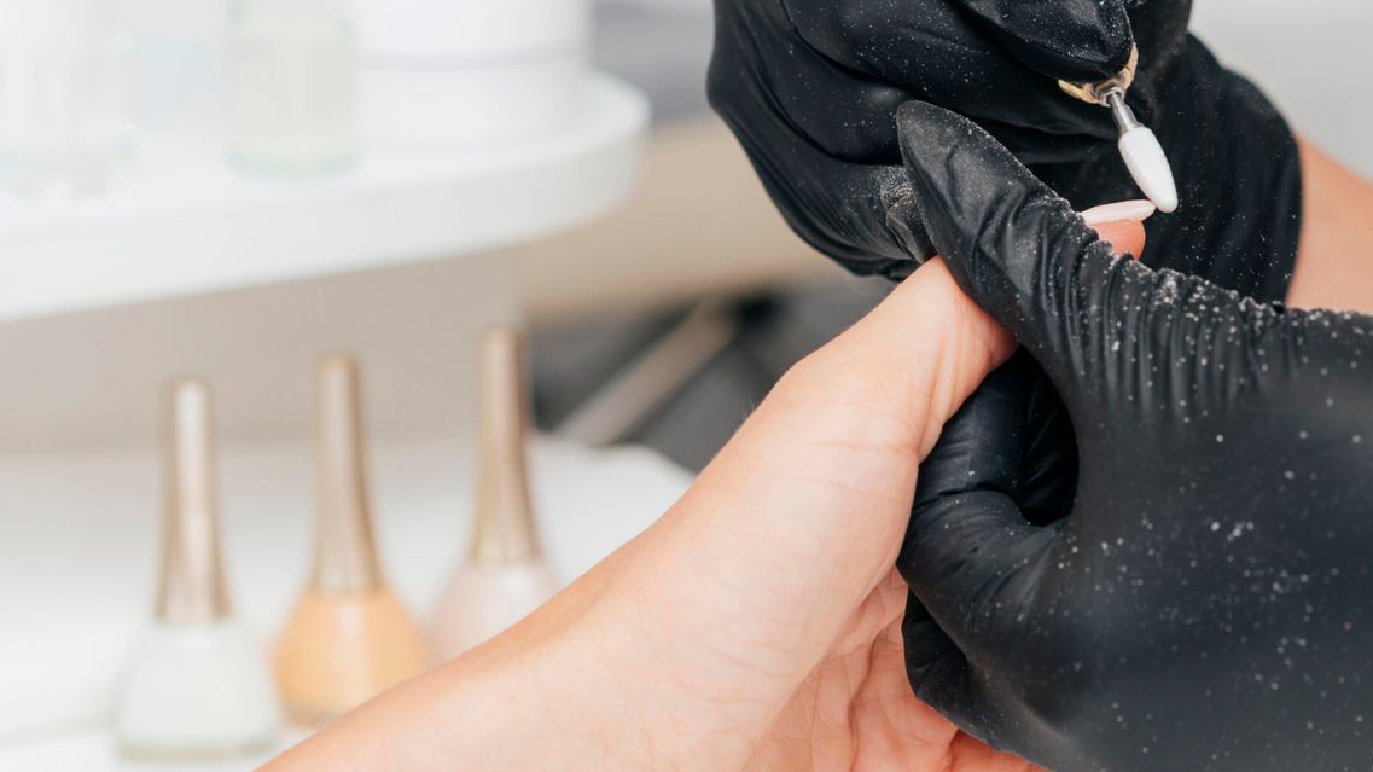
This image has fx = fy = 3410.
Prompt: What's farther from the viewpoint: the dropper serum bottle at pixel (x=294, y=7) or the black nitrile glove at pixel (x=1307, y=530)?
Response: the dropper serum bottle

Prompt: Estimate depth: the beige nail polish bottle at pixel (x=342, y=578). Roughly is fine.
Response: 80cm

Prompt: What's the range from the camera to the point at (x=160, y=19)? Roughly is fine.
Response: 85cm

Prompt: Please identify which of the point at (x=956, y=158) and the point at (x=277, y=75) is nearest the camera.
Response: the point at (x=956, y=158)

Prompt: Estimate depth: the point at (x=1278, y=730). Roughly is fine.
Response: 58cm

